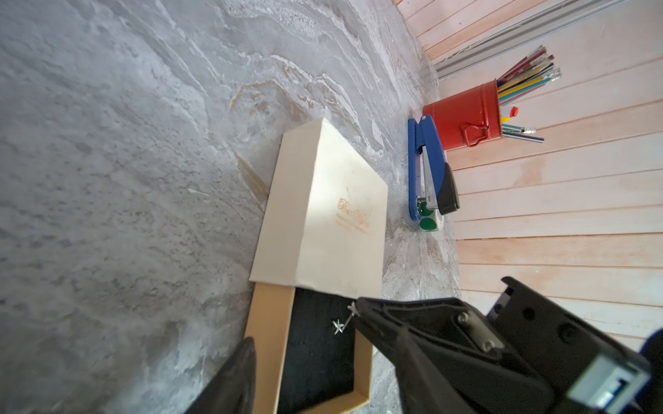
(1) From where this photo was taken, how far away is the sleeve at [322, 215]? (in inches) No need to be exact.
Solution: 5
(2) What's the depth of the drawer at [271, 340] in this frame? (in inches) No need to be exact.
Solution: 4
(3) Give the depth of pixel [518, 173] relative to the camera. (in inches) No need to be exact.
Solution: 23
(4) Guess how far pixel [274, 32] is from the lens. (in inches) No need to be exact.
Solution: 6
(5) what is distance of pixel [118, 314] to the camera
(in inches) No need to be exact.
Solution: 3
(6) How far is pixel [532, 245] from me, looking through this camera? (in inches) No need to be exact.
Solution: 23
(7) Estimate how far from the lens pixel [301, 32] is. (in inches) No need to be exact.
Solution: 7
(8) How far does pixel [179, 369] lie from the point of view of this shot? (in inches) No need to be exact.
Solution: 4
